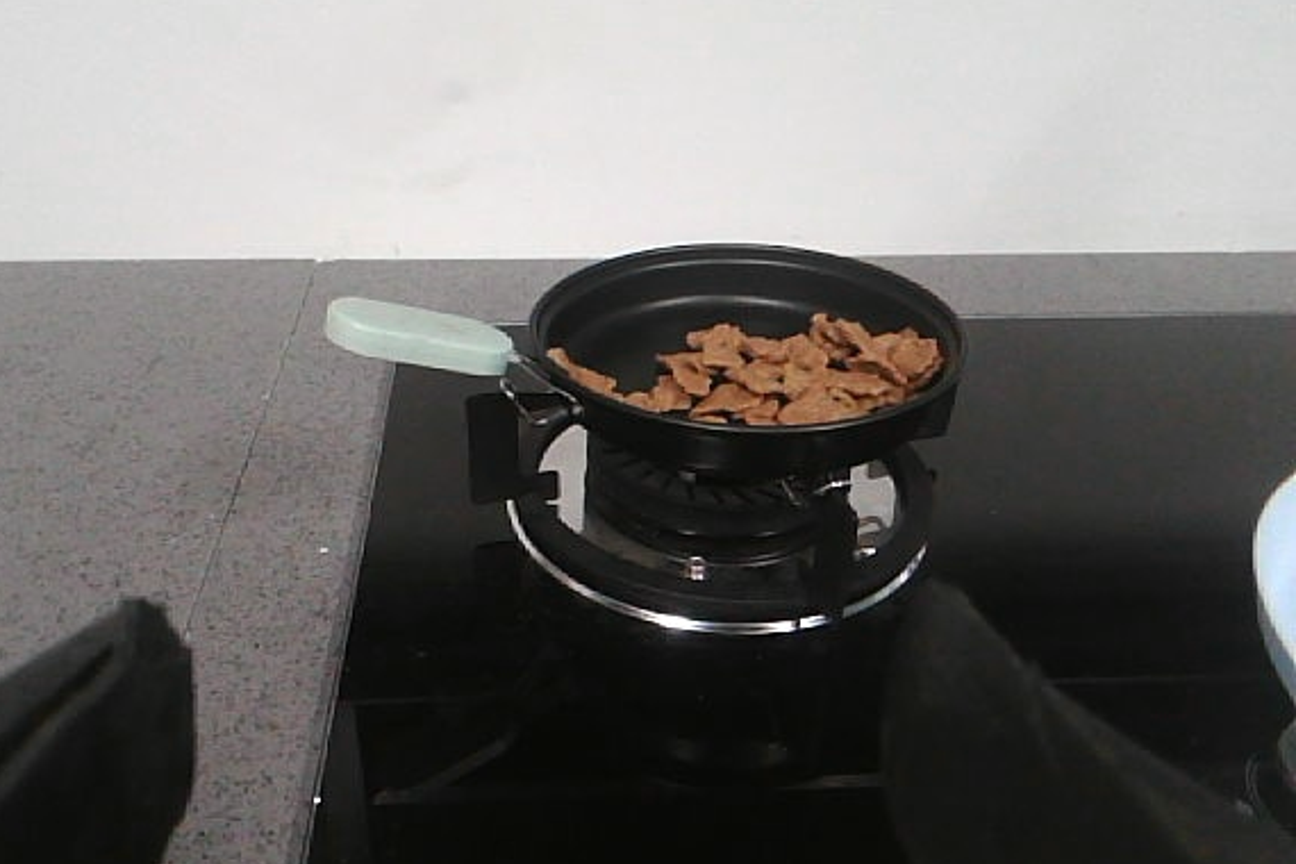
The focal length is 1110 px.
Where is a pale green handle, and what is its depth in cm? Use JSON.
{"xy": [383, 330], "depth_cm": 35.9}
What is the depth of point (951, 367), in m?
0.395
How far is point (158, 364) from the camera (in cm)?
58.5
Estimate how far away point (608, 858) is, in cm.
32.8
